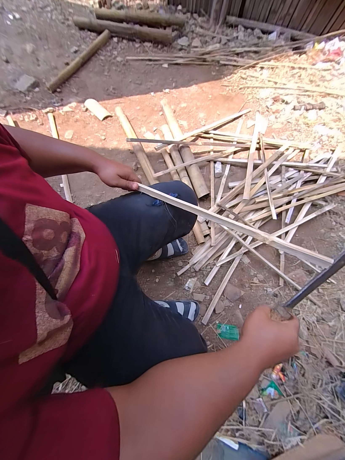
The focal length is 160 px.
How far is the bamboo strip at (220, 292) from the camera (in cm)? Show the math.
Endpoints: (238, 255), (203, 324)
Actual span ≈ 36.0 cm
Span in pixels = √((238 − 203)² + (324 − 255)²) = 77 px
Distance from the camera = focal length × actual span ÷ span in pixels = 160 × 36.0 ÷ 77 = 74.8 cm
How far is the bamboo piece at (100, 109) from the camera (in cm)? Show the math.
Endpoints: (86, 99), (106, 118)
Actual span ≈ 18.7 cm
Span in pixels = √((106 − 86)² + (118 − 99)²) = 28 px
Distance from the camera = focal length × actual span ÷ span in pixels = 160 × 18.7 ÷ 28 = 106.9 cm
